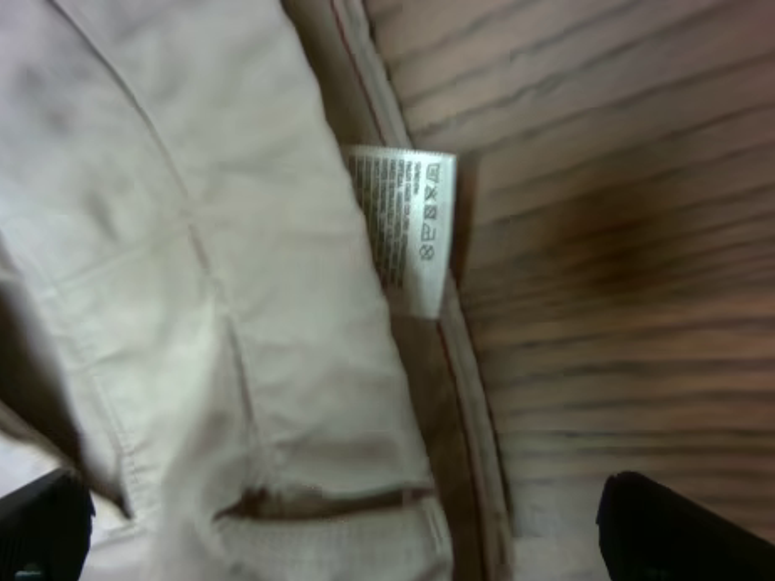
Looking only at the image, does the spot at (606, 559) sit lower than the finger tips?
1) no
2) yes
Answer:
2)
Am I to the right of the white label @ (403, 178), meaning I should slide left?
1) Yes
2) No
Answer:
2)
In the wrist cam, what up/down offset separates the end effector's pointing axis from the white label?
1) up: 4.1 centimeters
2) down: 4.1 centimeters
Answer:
1)
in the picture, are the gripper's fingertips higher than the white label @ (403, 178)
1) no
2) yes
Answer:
1)
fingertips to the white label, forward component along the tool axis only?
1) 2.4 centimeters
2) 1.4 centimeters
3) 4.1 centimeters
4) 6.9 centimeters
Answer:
4)
